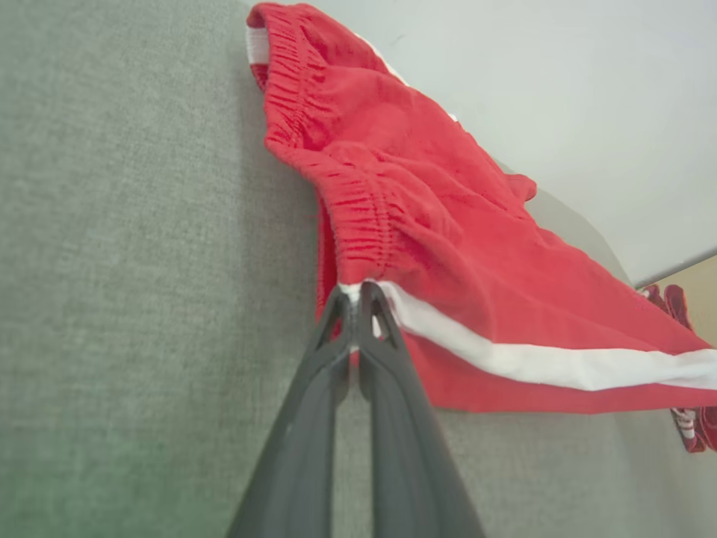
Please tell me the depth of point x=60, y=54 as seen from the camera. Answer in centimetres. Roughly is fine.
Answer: 13 centimetres
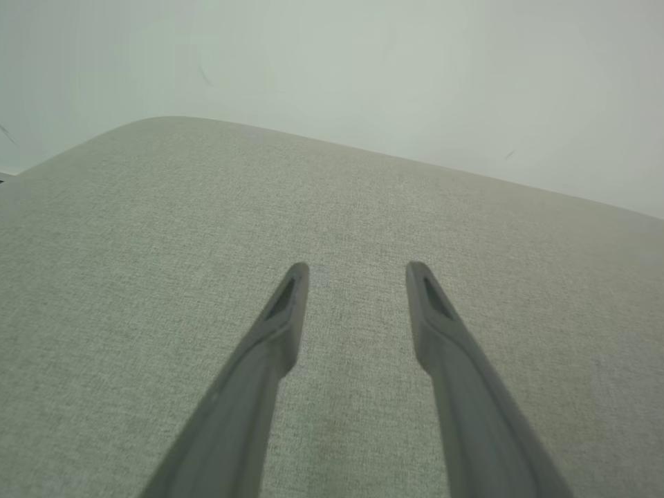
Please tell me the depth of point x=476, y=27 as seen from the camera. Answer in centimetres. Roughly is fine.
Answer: 53 centimetres
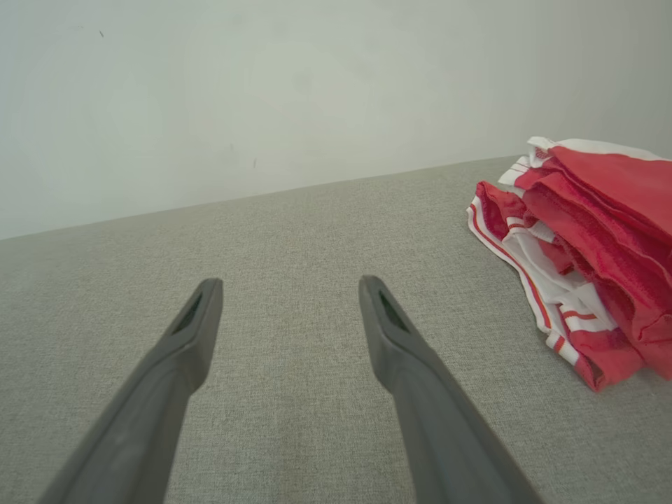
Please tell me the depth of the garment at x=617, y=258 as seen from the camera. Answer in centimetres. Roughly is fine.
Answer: 19 centimetres
